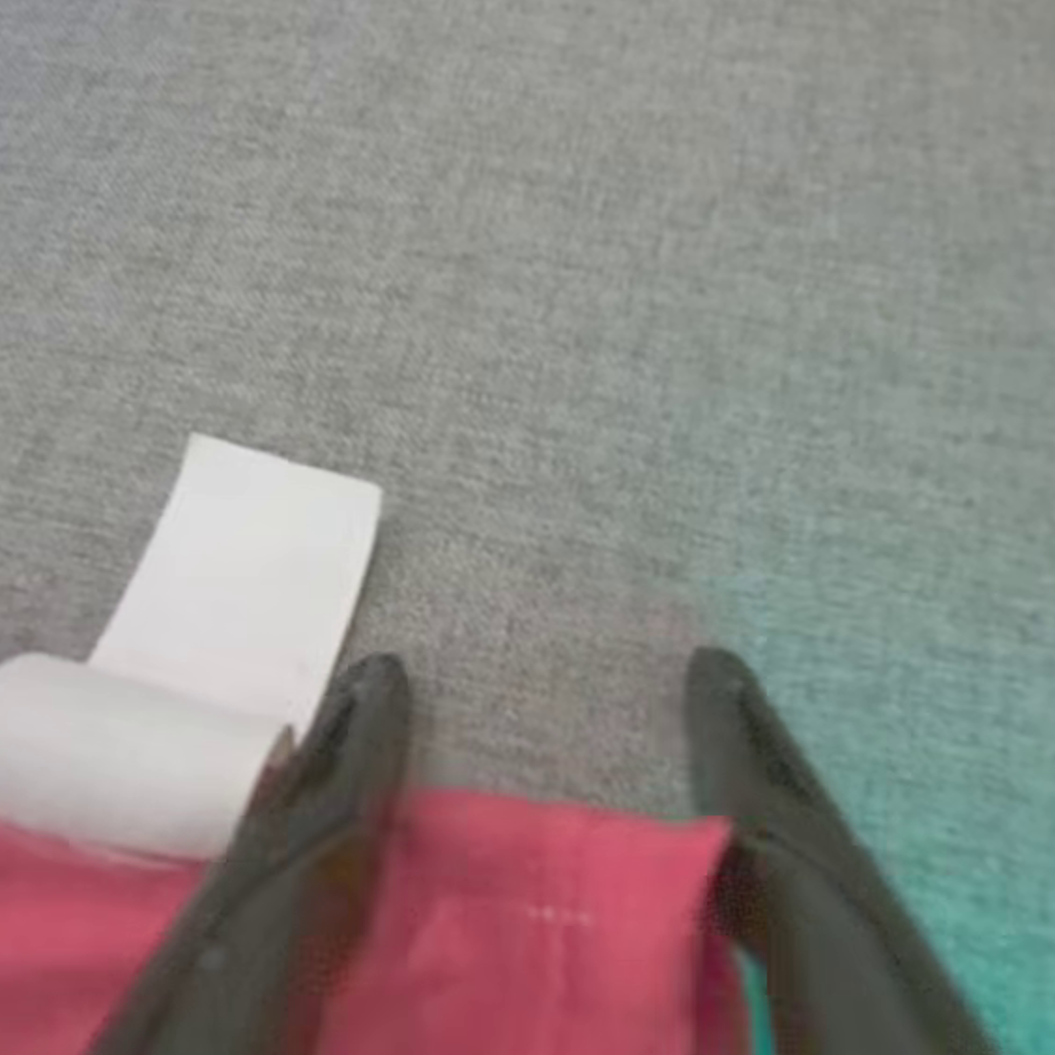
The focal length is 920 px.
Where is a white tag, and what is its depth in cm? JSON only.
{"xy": [116, 749], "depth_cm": 8.5}
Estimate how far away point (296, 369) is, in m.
0.11
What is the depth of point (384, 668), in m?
0.10
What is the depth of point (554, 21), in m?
0.13
